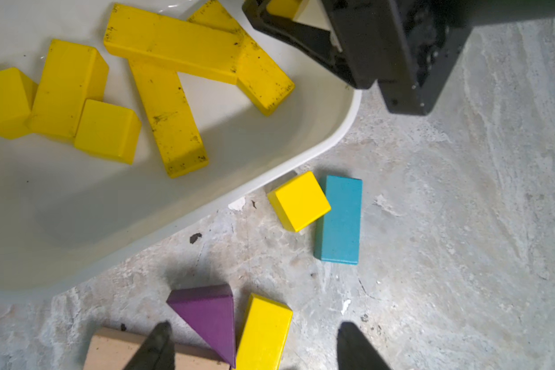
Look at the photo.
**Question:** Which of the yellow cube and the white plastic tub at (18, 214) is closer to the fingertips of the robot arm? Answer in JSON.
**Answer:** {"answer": "yellow cube"}

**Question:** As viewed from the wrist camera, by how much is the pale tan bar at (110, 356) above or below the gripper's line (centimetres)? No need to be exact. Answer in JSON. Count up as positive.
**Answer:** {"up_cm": -10}

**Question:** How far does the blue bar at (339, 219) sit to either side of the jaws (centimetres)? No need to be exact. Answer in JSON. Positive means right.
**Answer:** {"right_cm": 6}

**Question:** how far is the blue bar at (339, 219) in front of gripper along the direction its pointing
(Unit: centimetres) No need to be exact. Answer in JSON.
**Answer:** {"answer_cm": 12}

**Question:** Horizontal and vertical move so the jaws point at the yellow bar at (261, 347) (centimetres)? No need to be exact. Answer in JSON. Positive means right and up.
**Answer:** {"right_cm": 0, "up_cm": -11}

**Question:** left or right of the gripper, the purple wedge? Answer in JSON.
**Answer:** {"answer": "left"}

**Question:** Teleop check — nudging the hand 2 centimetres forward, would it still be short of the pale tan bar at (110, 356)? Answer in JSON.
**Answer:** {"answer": true}

